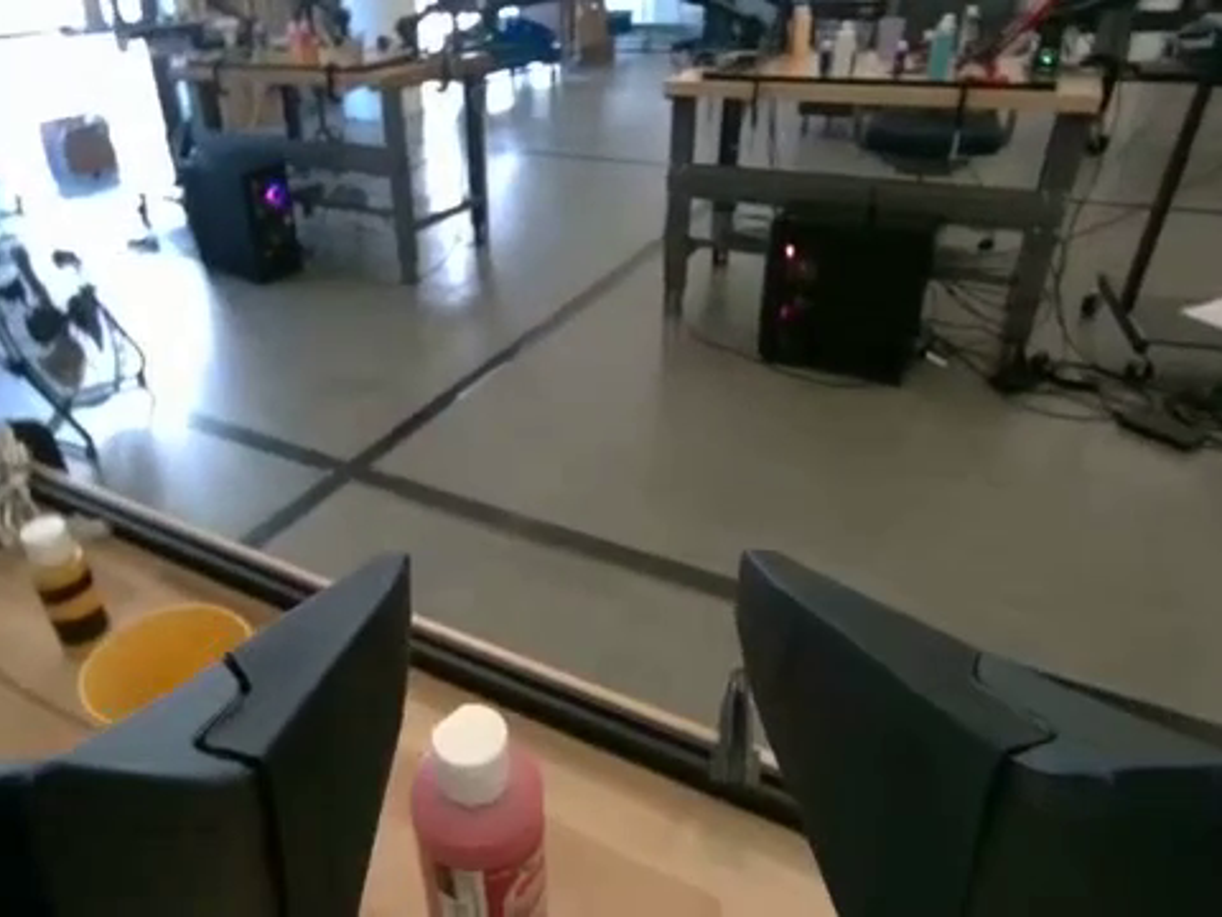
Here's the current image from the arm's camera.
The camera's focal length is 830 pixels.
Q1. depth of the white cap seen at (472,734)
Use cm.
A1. Looks like 28.8 centimetres.

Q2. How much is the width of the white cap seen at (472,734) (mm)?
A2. About 26 millimetres.

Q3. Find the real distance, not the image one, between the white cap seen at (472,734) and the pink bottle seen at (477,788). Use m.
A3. Best guess: 0.018 metres.

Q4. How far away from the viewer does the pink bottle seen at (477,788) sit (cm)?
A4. Around 28.3 centimetres.

